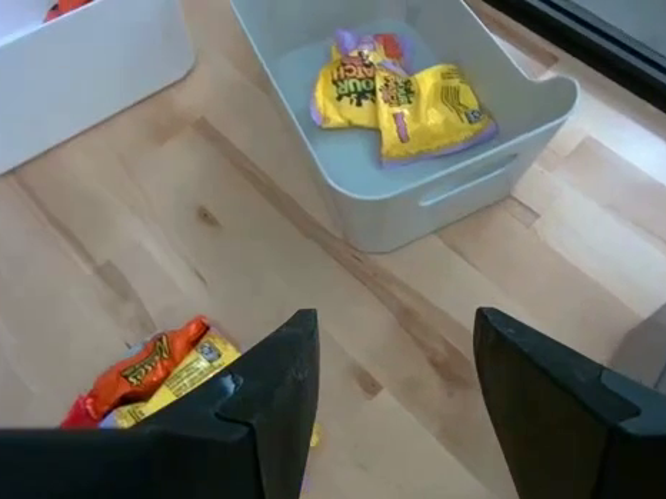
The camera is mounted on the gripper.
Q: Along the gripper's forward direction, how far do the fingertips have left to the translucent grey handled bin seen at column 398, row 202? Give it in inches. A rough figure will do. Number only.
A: 5
